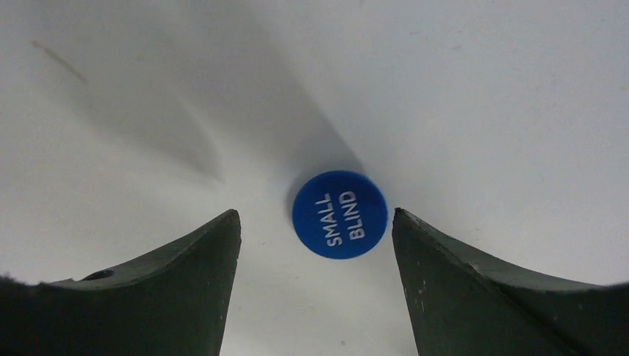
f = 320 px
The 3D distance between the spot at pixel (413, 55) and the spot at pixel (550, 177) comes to 92 mm.
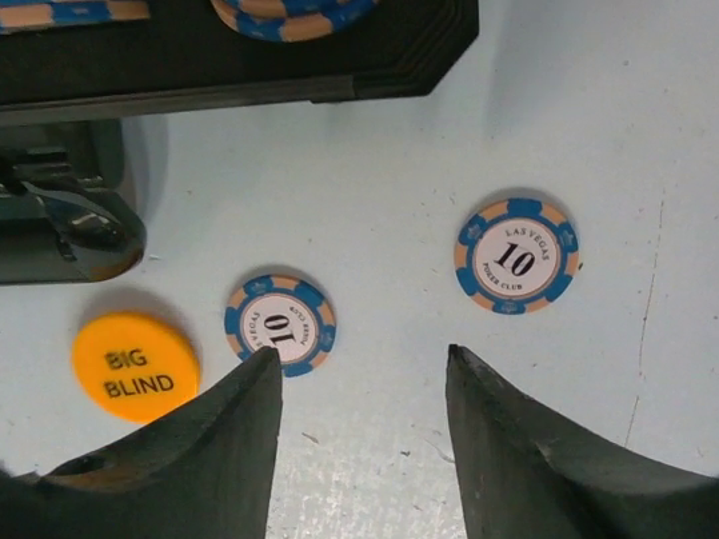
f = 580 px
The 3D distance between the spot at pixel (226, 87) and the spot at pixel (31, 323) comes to 142 mm.
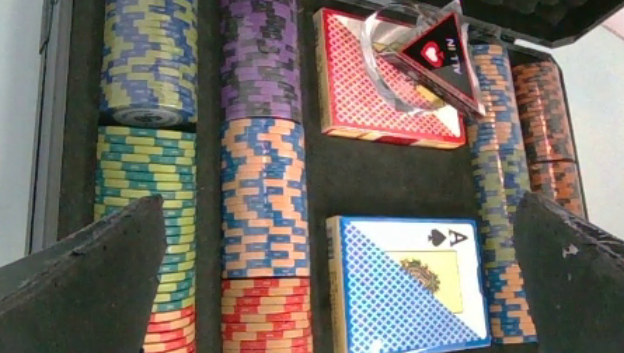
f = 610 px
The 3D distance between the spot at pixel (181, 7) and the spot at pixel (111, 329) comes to 166 mm.
